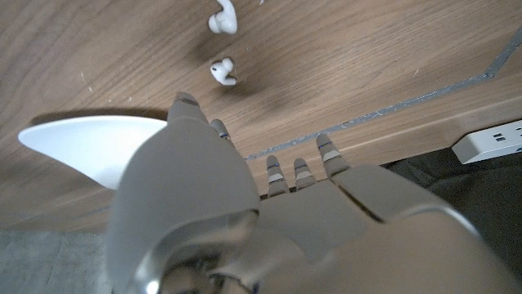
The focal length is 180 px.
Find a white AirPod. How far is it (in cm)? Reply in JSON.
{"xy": [222, 20], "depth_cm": 14.5}
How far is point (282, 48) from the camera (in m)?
0.180
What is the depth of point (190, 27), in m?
0.155
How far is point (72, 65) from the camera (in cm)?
17.1
